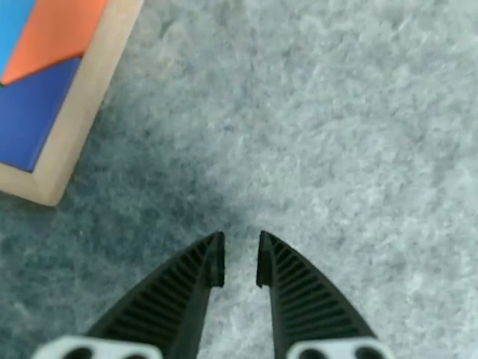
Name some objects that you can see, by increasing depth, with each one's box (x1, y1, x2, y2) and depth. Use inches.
- dark blue puzzle piece: [0, 58, 81, 172]; 5.1 in
- wooden tangram puzzle tray: [0, 0, 143, 206]; 5.2 in
- orange puzzle piece: [0, 0, 108, 85]; 5.2 in

